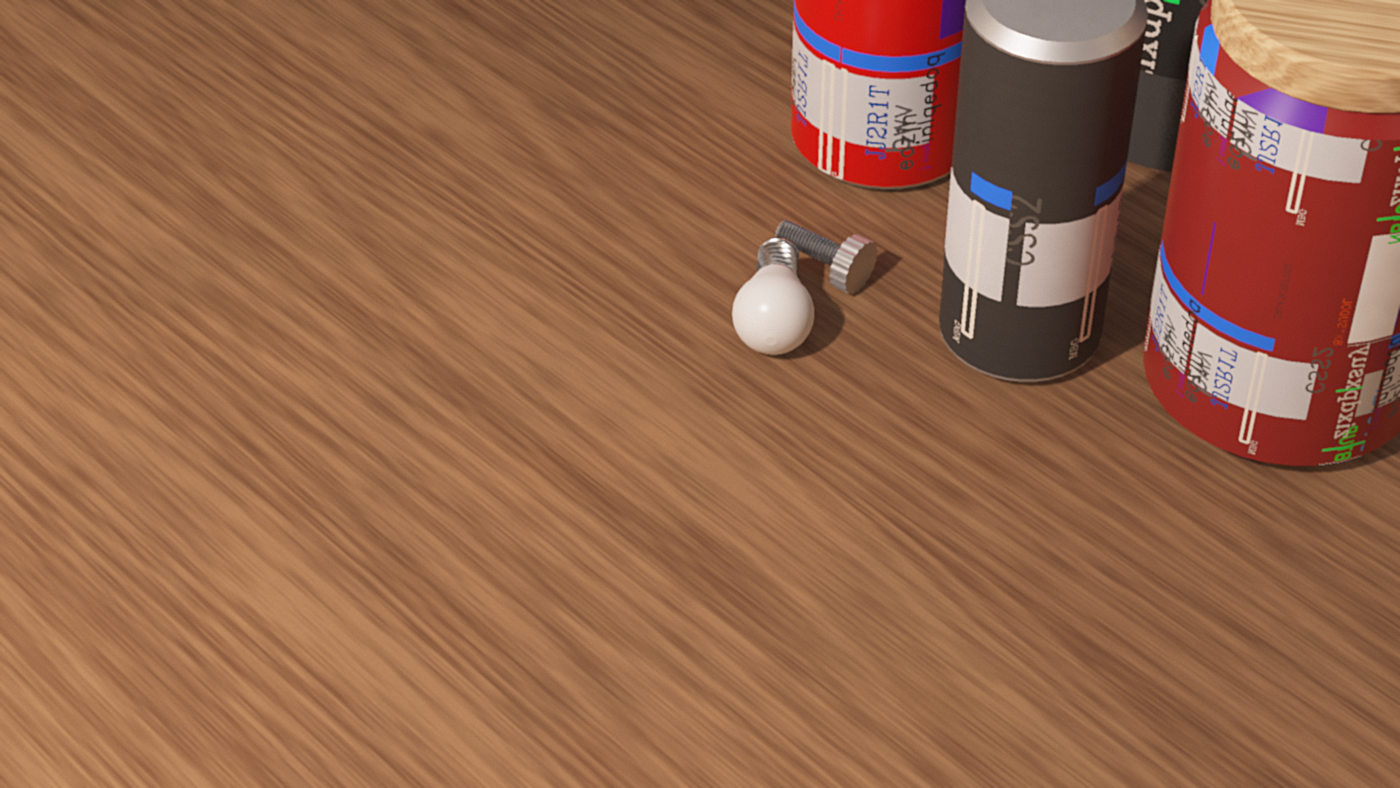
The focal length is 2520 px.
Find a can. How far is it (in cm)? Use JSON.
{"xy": [1037, 181], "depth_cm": 75.0}
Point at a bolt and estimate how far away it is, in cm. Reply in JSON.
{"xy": [841, 259], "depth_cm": 83.2}
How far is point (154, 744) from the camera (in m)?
0.708
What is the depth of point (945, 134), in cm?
86.8
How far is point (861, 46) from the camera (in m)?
0.837
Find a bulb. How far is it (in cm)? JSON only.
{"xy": [774, 301], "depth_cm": 80.4}
